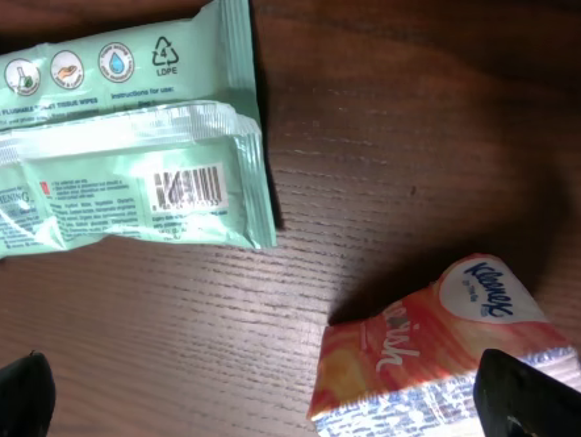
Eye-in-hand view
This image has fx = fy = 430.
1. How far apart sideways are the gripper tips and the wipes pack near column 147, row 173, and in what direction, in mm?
39 millimetres left, approximately.
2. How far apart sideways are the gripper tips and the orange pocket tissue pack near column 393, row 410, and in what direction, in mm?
38 millimetres right, approximately.
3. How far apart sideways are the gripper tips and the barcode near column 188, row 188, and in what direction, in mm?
25 millimetres left, approximately.
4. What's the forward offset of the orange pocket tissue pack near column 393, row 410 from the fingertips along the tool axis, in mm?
16 millimetres ahead.
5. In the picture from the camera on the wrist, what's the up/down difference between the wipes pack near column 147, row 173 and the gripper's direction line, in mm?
Estimate: 28 millimetres up.
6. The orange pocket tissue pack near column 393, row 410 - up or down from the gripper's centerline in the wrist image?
Down in the wrist-cam view.
